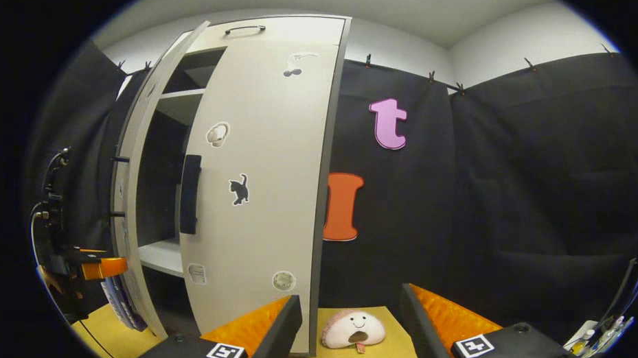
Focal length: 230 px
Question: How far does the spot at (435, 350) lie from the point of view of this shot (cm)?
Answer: 5.3

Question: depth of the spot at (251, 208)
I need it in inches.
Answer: 15.4

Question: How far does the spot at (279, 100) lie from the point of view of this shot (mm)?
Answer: 430

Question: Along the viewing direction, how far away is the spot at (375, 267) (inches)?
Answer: 35.3

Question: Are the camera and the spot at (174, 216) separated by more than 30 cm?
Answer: yes

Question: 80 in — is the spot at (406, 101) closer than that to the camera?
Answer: yes

